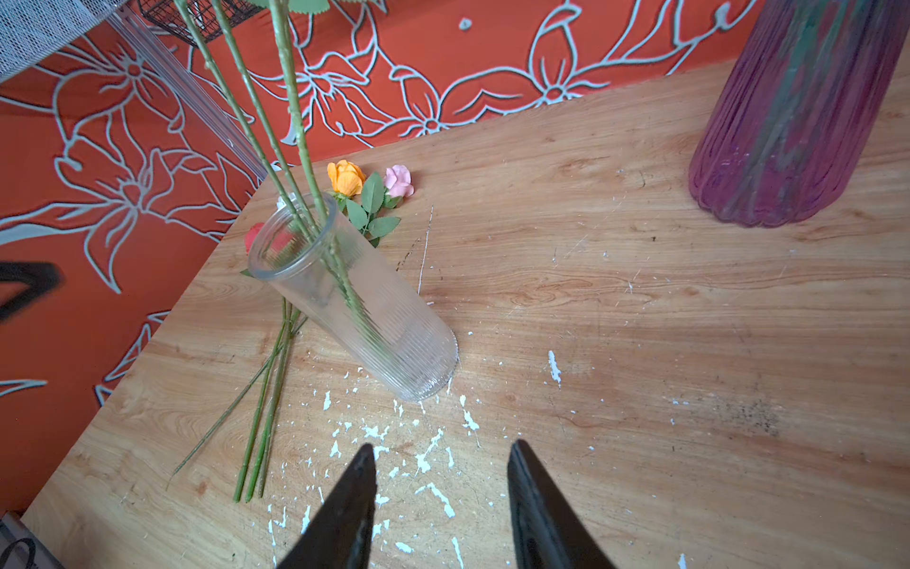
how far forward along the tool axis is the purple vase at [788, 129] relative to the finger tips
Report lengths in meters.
Still 0.185 m.
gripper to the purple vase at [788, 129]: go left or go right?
Going by the photo, right.
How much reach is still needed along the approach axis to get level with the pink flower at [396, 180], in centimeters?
About 43.5 cm, forward only.
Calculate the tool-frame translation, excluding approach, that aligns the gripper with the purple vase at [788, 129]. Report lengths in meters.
You'd move 0.252 m to the right and 0.072 m up.
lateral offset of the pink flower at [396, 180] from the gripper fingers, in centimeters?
6.7 cm to the left.
